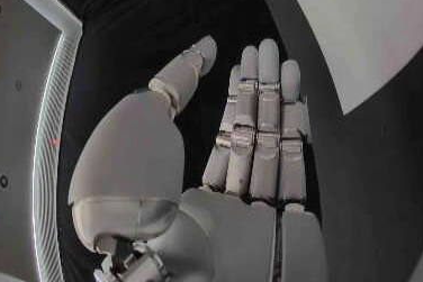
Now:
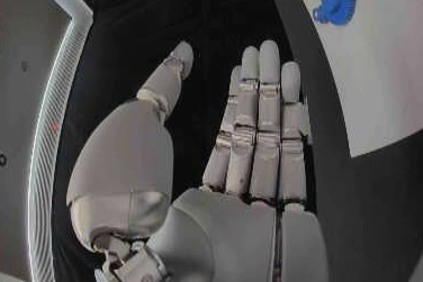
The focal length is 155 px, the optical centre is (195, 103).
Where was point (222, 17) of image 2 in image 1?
[208, 9]
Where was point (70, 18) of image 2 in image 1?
[59, 32]
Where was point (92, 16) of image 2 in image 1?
[82, 27]
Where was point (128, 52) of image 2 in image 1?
[119, 57]
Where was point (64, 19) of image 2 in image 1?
[54, 33]
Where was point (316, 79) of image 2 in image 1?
[302, 49]
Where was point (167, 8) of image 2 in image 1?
[154, 8]
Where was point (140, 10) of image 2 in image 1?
[128, 14]
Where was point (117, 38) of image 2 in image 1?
[107, 45]
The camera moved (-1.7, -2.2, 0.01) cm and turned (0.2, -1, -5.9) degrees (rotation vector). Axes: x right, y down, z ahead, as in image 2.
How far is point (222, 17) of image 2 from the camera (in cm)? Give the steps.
Match in image 1: (208, 9)
Lens distortion: too large to triangulate
Estimated depth ≈ 80.1 cm
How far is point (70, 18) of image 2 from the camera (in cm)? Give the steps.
Match in image 1: (59, 32)
Lens distortion: too large to triangulate
Estimated depth ≈ 125.7 cm
